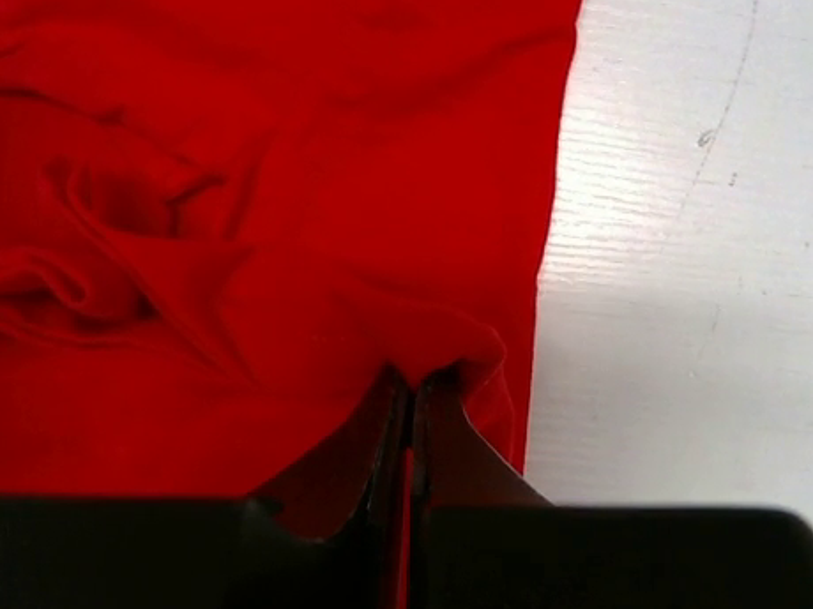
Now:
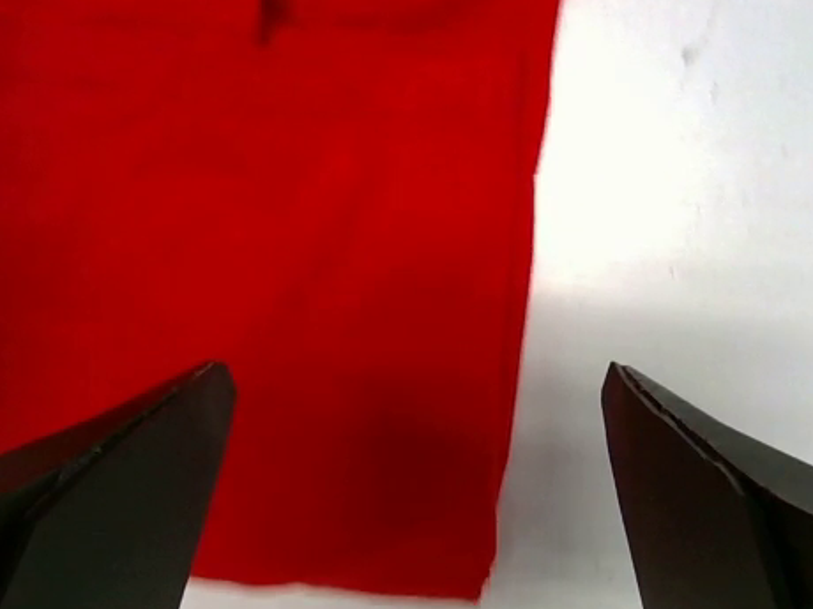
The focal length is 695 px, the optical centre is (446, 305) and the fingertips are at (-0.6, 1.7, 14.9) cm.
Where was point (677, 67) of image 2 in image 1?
[693, 155]
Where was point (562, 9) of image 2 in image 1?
[571, 89]
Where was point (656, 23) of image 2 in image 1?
[672, 107]
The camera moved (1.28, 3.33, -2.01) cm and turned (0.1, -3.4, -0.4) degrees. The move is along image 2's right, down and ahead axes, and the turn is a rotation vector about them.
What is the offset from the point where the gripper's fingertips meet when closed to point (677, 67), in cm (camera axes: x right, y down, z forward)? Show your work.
Match in image 1: (693, 155)
Lens distortion: small
Without the rotation = (693, 155) rotated by (-0.1, 3.4, 0.4) degrees = (741, 155)
Shift in y = 155 - 67 = 88 px
Pixels from centre = 155 - 305 = -150 px
Depth = (focal length * move down - pixels from centre * move ahead) / shift = (695 * 3.33 - (-150) * (-2.01)) / 88 = (2314.35 - 301.5) / 88 = 2012.85 / 88 = 22.9 cm
Right of the camera ≈ 7.7 cm
Down from the camera ≈ -7.9 cm
Offset = (right, down, depth) - fingertips = (7.7, -7.9, 22.9) - (-0.6, 1.7, 14.9) = (8.3, -9.6, 8.0) cm
Between the fingers? no
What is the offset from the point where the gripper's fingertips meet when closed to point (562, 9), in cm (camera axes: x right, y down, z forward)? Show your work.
Match in image 1: (571, 89)
Lens distortion: small
Without the rotation = (571, 89) rotated by (-0.1, 3.4, 0.4) degrees = (616, 89)
Shift in y = 89 - 9 = 80 px
Pixels from centre = 89 - 305 = -216 px
Depth = (focal length * move down - pixels from centre * move ahead) / shift = (695 * 3.33 - (-216) * (-2.01)) / 80 = (2314.35 - 434.16) / 80 = 1880.19 / 80 = 23.5 cm
Right of the camera = (x - centre x) * depth / focal length = (562 - 446) * 23.5 / 695 = 3.9 cm
Down from the camera = (y - centre y) * depth / focal length = (9 - 305) * 23.5 / 695 = -10.0 cm
Offset = (right, down, depth) - fingertips = (3.9, -10.0, 23.5) - (-0.6, 1.7, 14.9) = (4.5, -11.7, 8.6) cm
Between the fingers? no
